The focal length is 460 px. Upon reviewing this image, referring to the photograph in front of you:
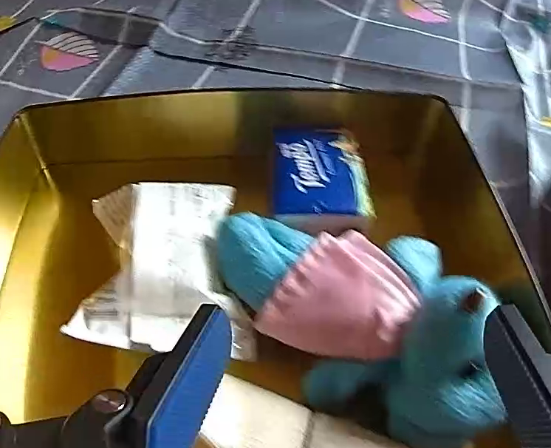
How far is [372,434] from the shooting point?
0.168m

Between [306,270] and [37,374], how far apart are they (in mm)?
153

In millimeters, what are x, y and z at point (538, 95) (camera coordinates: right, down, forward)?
(245, -119, 362)

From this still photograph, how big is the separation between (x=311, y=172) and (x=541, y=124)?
22.4 centimetres

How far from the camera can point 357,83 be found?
0.347 metres

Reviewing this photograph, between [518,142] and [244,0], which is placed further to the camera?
[244,0]

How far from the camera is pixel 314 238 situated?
0.222 m

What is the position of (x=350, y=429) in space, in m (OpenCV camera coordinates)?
(0.027, 0.082, 0.165)

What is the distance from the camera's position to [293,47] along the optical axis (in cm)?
37.9

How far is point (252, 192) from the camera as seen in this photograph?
0.280m

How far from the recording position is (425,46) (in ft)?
1.292

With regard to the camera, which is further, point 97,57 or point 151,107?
point 97,57

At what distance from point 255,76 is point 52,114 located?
6.63 inches

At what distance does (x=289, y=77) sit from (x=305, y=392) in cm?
25.6

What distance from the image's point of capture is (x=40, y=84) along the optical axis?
1.171ft

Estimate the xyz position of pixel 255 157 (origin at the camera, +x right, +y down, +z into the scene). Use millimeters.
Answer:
(-13, -43, 296)

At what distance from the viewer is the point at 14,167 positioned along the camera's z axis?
25.2cm

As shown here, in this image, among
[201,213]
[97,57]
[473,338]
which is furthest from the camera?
[97,57]

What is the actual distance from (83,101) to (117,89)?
0.094 meters

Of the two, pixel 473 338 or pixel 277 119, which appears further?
pixel 277 119

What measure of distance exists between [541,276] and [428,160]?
0.342ft

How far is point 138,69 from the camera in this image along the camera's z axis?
1.183 ft

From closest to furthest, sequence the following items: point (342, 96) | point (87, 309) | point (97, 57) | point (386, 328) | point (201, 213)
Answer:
point (386, 328) < point (87, 309) < point (201, 213) < point (342, 96) < point (97, 57)
